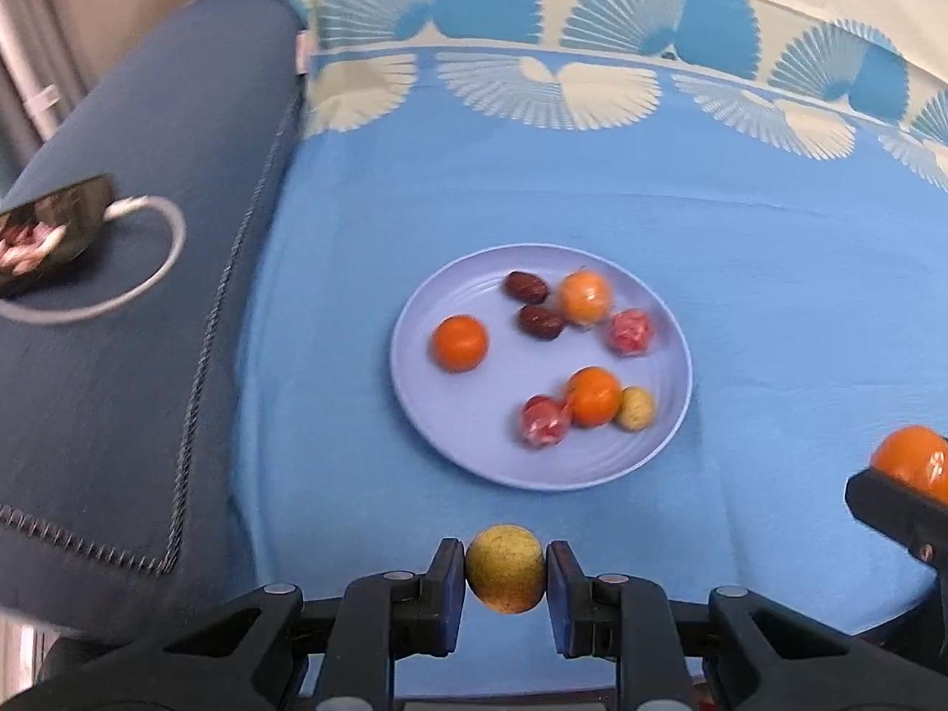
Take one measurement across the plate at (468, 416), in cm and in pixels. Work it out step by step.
Real size ~ 19.6 cm
Opposite edges: (391, 367), (691, 367)
Size in the image = 691 - 391 = 300 px
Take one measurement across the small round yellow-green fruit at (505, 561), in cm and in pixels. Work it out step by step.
Real size ~ 2.3 cm
Opposite edges: (505, 524), (505, 613)
Size in the image = 613 - 524 = 89 px
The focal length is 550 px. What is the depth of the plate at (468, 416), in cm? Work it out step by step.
Distance = focal length * real size / size in the image = 550 * 19.6 / 300 = 35.9 cm
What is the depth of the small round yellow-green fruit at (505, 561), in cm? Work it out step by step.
Distance = focal length * real size / size in the image = 550 * 2.3 / 89 = 14.2 cm
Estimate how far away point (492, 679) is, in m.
0.271
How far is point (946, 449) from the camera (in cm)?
14.3
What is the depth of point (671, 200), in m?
0.468
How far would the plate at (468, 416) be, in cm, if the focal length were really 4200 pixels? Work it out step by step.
Distance = focal length * real size / size in the image = 4200 * 19.6 / 300 = 274.4 cm
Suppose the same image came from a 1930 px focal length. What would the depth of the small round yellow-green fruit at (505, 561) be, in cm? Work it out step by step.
Distance = focal length * real size / size in the image = 1930 * 2.3 / 89 = 49.9 cm
